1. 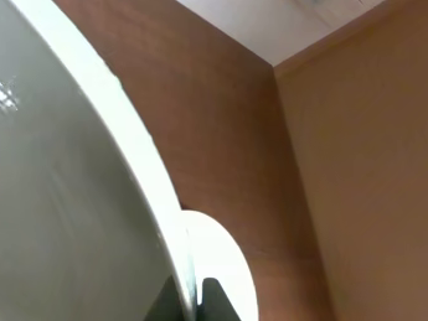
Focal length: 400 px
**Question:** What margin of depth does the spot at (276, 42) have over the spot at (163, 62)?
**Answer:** 255 millimeters

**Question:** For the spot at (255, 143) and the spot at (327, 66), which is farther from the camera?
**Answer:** The spot at (327, 66)

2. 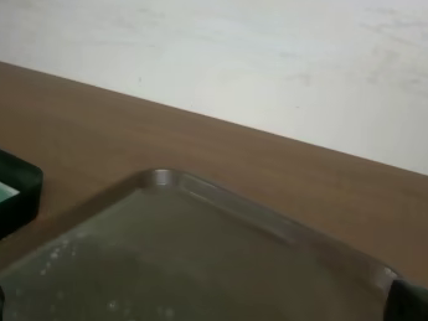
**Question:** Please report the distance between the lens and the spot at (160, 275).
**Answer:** 341 millimeters

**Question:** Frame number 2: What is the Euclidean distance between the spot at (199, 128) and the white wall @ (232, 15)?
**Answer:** 176 millimeters

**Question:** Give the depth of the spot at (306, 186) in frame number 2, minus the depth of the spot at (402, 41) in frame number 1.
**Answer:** -219 millimeters

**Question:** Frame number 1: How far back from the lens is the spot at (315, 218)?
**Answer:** 765 millimeters

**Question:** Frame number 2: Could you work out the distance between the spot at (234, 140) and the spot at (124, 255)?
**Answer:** 300 millimeters

